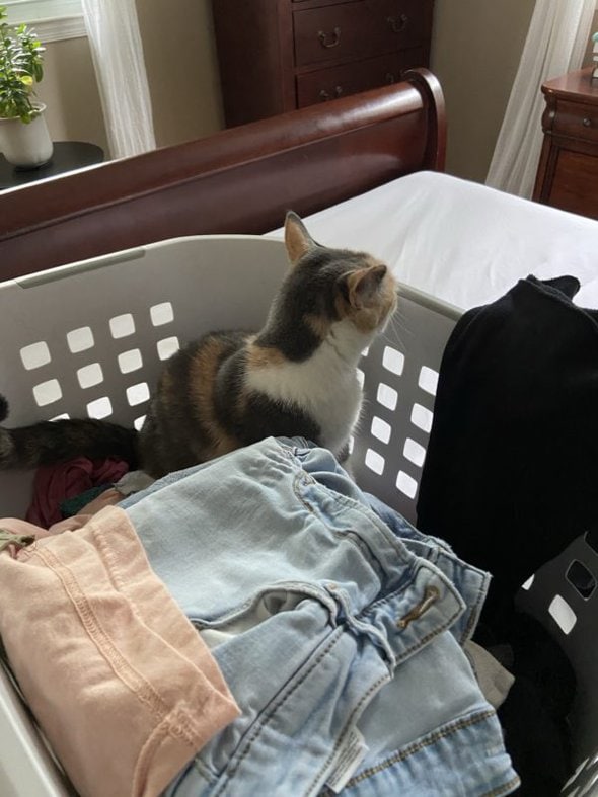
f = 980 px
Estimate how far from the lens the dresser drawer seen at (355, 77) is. 4.84 m
